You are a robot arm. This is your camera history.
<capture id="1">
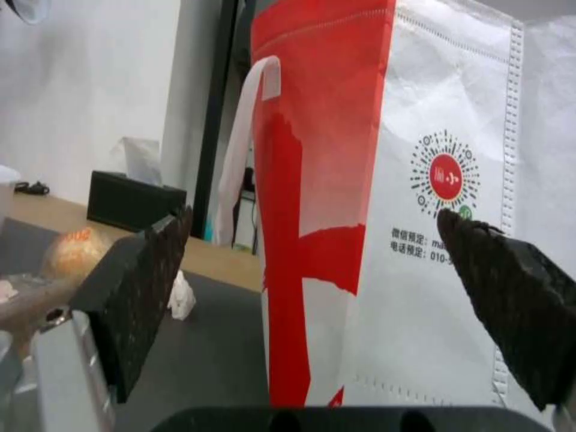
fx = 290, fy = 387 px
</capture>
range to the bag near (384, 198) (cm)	17.8
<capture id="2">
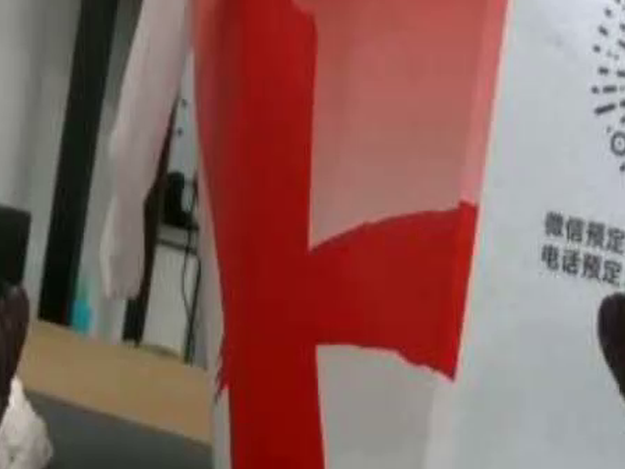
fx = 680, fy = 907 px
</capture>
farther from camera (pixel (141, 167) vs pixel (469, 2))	pixel (141, 167)
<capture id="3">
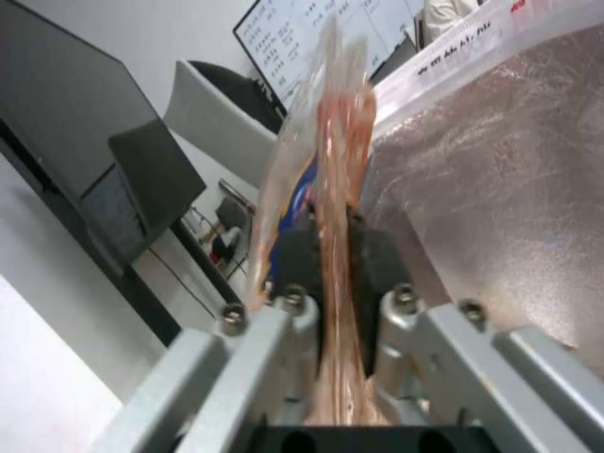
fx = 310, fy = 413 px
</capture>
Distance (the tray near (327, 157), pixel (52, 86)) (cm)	86.7
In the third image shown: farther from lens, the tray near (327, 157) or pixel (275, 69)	pixel (275, 69)
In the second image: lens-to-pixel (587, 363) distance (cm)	16.7
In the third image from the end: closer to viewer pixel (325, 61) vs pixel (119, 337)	pixel (119, 337)
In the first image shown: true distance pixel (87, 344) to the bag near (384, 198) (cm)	15.6
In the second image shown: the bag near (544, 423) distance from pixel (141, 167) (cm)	14.4
